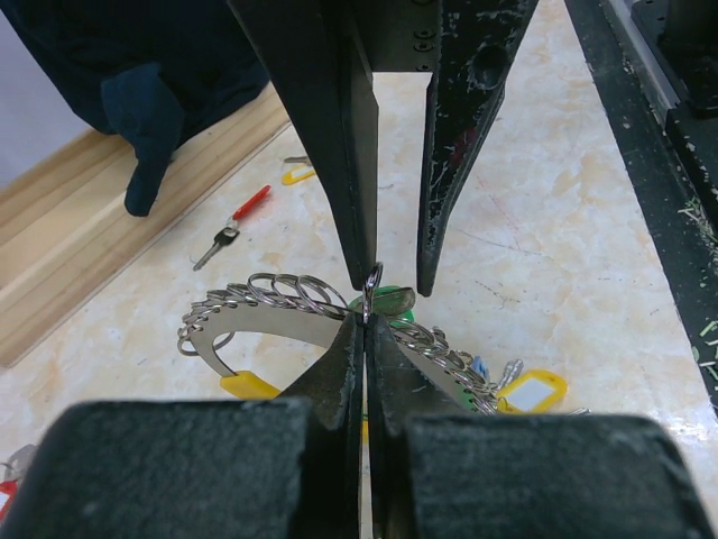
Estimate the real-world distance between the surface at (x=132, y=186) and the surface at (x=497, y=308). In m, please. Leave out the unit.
0.317
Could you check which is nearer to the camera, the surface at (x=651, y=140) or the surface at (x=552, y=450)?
surface at (x=552, y=450)
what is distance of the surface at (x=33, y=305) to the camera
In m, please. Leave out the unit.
0.374
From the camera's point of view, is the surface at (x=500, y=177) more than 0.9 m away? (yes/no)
No.
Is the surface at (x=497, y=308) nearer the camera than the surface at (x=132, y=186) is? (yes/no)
Yes.
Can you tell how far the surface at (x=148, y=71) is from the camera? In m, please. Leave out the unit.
0.393
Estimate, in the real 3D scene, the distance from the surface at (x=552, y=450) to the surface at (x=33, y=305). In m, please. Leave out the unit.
0.456
